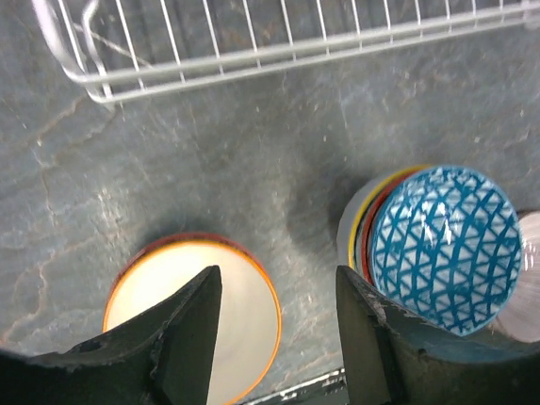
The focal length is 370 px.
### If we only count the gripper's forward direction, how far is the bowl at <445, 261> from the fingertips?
0.078 m

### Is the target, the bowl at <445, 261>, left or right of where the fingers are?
Right

